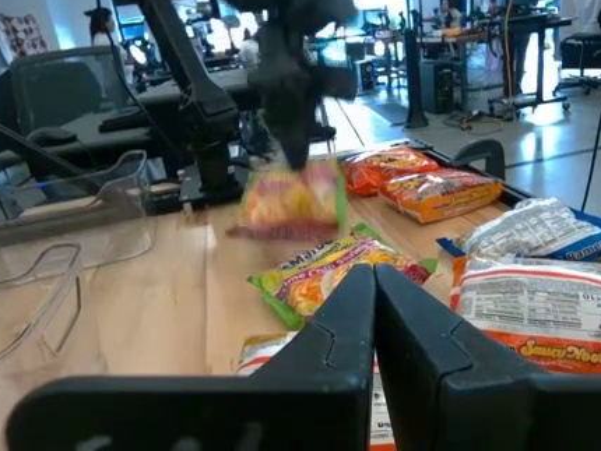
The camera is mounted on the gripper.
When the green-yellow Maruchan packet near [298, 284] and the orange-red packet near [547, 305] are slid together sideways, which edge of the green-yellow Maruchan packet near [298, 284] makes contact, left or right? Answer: right
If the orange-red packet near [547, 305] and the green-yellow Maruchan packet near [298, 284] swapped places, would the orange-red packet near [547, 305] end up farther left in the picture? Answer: yes
